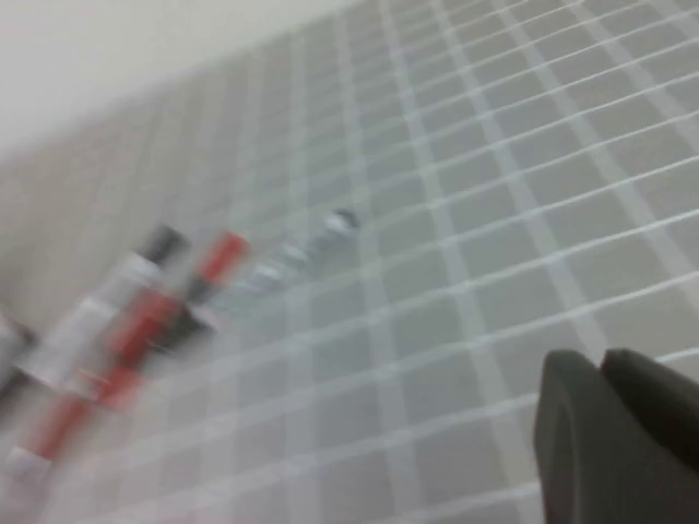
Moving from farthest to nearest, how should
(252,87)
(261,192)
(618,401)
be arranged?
(252,87) → (261,192) → (618,401)

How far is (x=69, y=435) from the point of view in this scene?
39.8 centimetres

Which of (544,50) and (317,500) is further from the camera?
(544,50)

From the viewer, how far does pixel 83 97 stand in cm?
69.6

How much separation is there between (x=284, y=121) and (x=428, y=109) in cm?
14.2

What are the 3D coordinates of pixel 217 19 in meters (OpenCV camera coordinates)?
(-0.123, -0.252, 0.666)

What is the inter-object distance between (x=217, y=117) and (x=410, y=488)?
452mm

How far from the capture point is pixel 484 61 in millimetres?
492

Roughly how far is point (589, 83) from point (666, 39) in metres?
0.055

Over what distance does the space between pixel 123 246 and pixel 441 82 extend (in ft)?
0.912

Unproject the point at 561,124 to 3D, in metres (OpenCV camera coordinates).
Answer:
(0.133, -0.087, 0.398)

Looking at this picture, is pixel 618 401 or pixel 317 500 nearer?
pixel 618 401

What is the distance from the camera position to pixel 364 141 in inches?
19.09

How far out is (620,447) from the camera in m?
0.079

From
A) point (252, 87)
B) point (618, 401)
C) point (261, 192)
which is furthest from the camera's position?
point (252, 87)

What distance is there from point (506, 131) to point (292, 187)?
15.7 cm

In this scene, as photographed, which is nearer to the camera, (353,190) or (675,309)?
(675,309)

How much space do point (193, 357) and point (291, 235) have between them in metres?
0.103

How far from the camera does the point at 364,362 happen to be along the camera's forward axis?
1.092ft

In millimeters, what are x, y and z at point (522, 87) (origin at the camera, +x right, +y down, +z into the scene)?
(122, -122, 445)

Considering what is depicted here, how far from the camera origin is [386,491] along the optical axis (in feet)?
0.911

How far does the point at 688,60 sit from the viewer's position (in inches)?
15.44

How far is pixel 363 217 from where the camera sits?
41.9 cm
